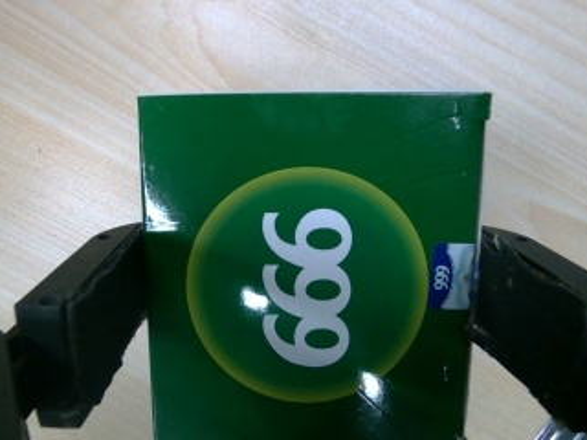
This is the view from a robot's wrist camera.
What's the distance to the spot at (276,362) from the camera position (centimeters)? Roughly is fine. approx. 8 centimeters
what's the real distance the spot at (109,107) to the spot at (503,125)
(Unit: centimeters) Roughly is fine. approx. 16 centimeters
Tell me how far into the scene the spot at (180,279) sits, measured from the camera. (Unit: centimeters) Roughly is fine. approx. 8 centimeters
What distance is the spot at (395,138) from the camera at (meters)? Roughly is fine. approx. 0.08 meters
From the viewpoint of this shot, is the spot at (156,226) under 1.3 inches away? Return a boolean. false
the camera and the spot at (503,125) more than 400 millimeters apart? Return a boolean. false
